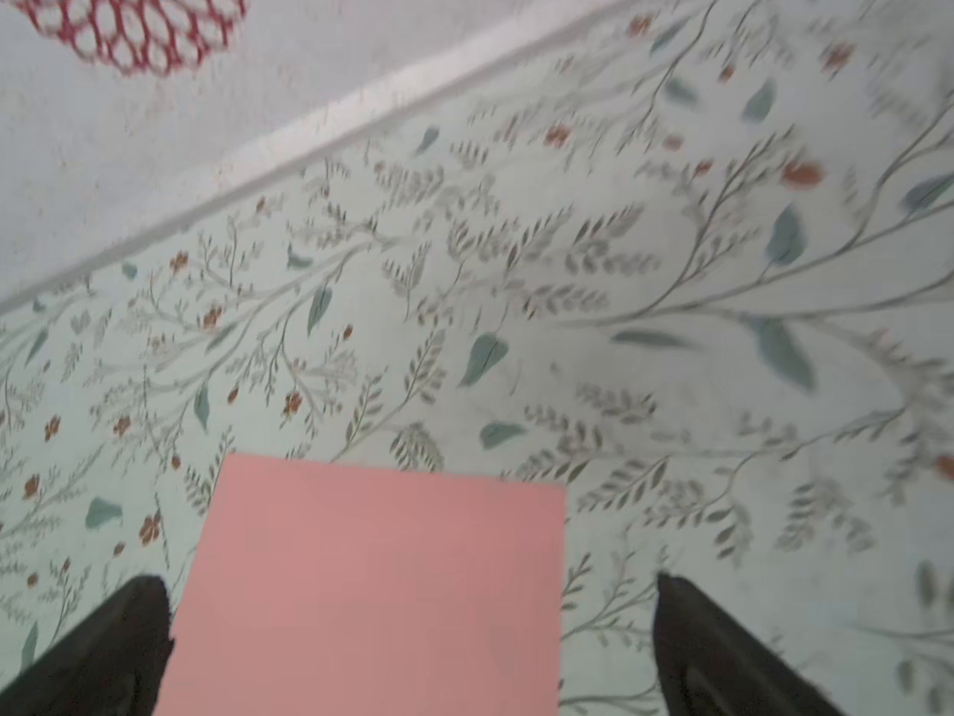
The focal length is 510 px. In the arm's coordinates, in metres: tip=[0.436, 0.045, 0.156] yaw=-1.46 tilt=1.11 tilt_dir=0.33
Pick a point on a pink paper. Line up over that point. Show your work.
Pink paper: pixel (368, 624)
Spot straight below the gripper: (552, 645)
Offset right in the picture ≈ -0.080 m
Offset up in the picture ≈ 0.010 m
Picture right, in the arm's axes = (cos(yaw), sin(yaw)) = (cos(-1.46), sin(-1.46)) = (0.111, -0.994)
Picture up, in the arm's axes = (-sin(yaw), cos(yaw)) = (0.994, 0.111)
Move = offset right × picture right + offset up × picture up = -0.080 × (0.111, -0.994) + 0.010 × (0.994, 0.111) = (0.001, 0.081) m
Target = tip + move = (0.436, 0.045) + (0.001, 0.081) = (0.437, 0.126) m
Distance to move = √(0.001² + 0.081²) = 0.081 m
Lined up to begin with (within 0.02 m)? 0.081 ≥ 0.02, so no
